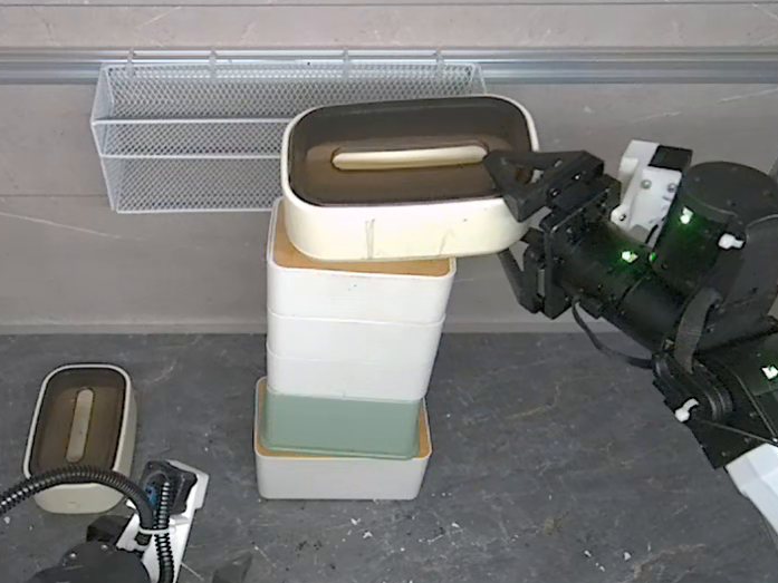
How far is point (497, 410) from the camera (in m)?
1.138
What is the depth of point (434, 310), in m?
0.797
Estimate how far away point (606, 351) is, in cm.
55.7
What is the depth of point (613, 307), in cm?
55.4
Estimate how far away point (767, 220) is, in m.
0.455
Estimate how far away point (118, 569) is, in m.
0.487
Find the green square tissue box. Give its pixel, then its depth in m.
(384, 427), 0.927 m
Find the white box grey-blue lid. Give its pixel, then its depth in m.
(305, 356), 0.848 m
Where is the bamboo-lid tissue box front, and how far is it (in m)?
(390, 358), 0.840 m
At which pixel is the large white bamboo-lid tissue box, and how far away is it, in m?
(280, 473), 0.996 m
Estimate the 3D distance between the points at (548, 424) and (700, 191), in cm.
67.7
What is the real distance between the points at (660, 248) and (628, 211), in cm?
8.1
